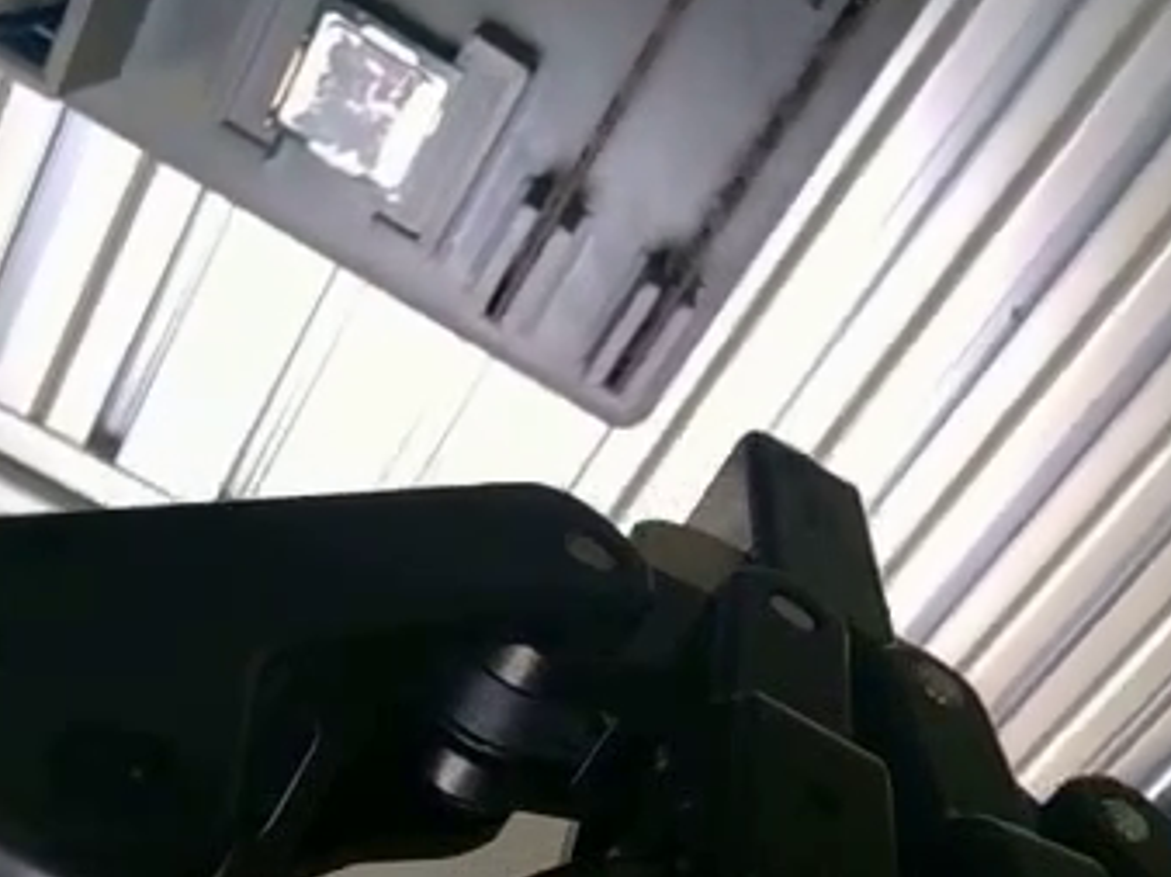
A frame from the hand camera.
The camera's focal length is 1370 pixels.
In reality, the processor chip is 3.6 cm wide.
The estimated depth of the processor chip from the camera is 33.4 cm.
